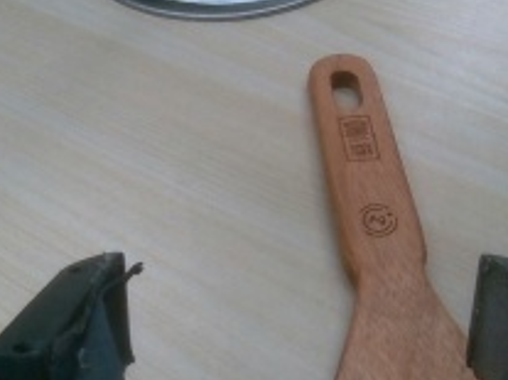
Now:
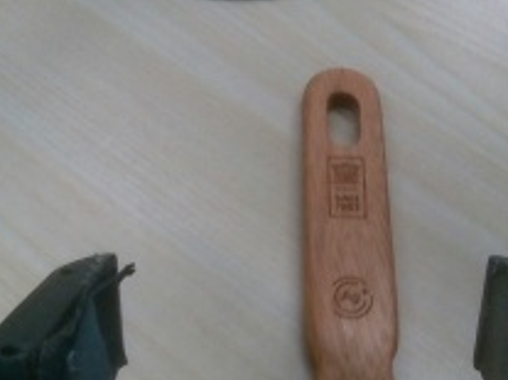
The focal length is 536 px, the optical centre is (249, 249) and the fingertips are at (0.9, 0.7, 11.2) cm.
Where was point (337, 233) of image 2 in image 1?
[356, 173]
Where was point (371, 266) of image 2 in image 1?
[391, 193]
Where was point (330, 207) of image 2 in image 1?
[346, 154]
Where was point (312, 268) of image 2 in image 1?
[339, 202]
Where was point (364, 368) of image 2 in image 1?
[400, 274]
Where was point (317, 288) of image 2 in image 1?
[346, 216]
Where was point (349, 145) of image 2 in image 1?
[355, 108]
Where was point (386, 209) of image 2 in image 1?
[396, 150]
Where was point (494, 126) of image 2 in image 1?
[477, 86]
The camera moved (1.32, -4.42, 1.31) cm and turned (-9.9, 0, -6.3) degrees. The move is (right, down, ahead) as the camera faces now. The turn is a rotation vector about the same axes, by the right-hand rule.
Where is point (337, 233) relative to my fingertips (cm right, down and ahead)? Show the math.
Same point in image 1: (356, 173)
Lens distortion: small
With the camera's turn undone = (356, 173) rotated by (9.9, 0, 6.3) degrees = (373, 88)
Parallax in y = 88 - 233 = -145 px
Pixels from centre = 88 - 249 = -161 px
Depth = (focal length · move down - pixels from centre · move ahead) / parallax = (536 · (-4.42) - (-161) · 1.31) / (-145) = (-2369.12 - (-210.91)) / (-145) = -2158.21 / (-145) = 14.9 cm
Right of the camera = (x - centre x) · depth / focal length = (337 - 249) · 14.9 / 536 = 2.4 cm
Down from the camera = (y - centre y) · depth / focal length = (233 - 249) · 14.9 / 536 = -0.4 cm
From the fingertips = (right, down, depth) - fingertips = (2.4, -0.4, 14.9) - (0.9, 0.7, 11.2) = (1.5, -1.1, 3.7) cm
Between the fingers? no
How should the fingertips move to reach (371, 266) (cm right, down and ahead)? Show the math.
Same point in image 1: (391, 193)
Lens distortion: small
With the camera's turn undone = (391, 193) rotated by (9.9, 0, 6.3) degrees = (406, 114)
Parallax in y = 114 - 266 = -152 px
Pixels from centre = 114 - 249 = -135 px
Depth = (focal length · move down - pixels from centre · move ahead) / parallax = (536 · (-4.42) - (-135) · 1.31) / (-152) = (-2369.12 - (-176.85)) / (-152) = -2192.27 / (-152) = 14.4 cm
Right of the camera = (x - centre x) · depth / focal length = (371 - 249) · 14.4 / 536 = 3.3 cm
Down from the camera = (y - centre y) · depth / focal length = (266 - 249) · 14.4 / 536 = 0.5 cm
From the fingertips = (right, down, depth) - fingertips = (3.3, 0.5, 14.4) - (0.9, 0.7, 11.2) = (2.4, -0.2, 3.2) cm
Between the fingers? no
